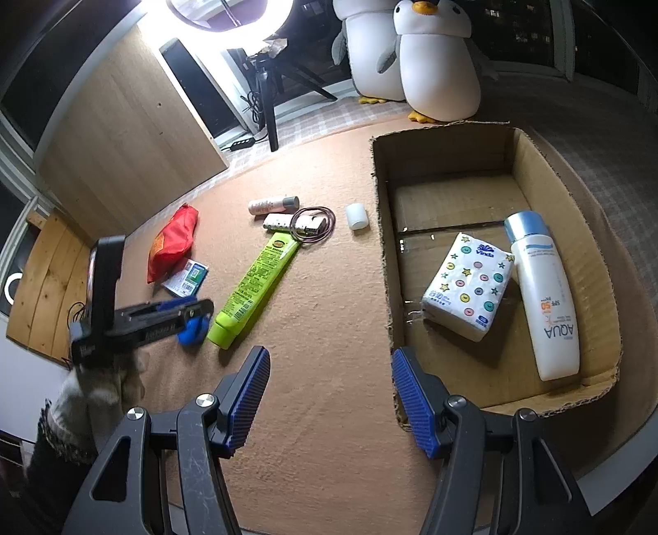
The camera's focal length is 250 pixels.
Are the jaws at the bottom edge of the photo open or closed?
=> They are open, with a wide gap between the blue pads.
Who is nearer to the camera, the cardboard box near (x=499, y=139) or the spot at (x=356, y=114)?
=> cardboard box near (x=499, y=139)
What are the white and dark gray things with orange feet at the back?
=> They are penguin plush toys.
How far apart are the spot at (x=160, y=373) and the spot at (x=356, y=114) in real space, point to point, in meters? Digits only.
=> 0.526
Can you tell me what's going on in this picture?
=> A black gripper with blue pads is over a brown tabletop holding a green tube, a red pouch, a coiled cord and other small items beside an open cardboard box, while a gloved hand is at the left and penguin plush toys sit by the windows.
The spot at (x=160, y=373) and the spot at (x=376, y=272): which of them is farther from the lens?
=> spot at (x=160, y=373)
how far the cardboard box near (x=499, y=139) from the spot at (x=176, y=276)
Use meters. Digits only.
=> 0.466
